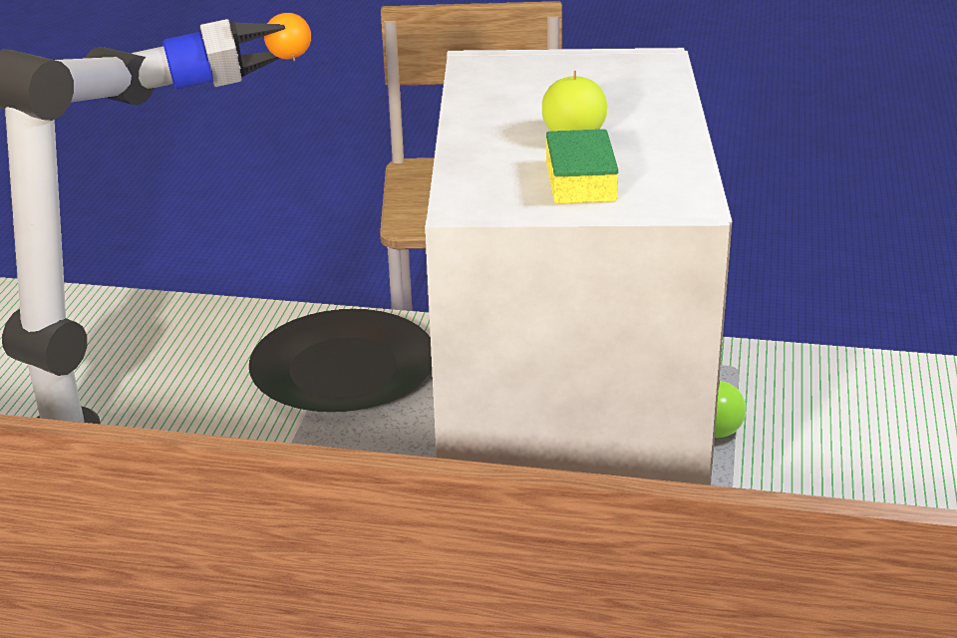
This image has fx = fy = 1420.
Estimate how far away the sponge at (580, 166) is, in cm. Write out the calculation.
True size ≈ 6.9 cm
Edge pixels: (547, 167), (616, 165)
Apparent size = √((616 - 547)² + (167 - 165)²) = 69 px
Depth = focal length × true size / apparent size = 1420 × 6.9 / 69 = 142.0 cm
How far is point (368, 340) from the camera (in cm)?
202.2
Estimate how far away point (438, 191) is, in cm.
147.0
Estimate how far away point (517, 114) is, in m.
1.634
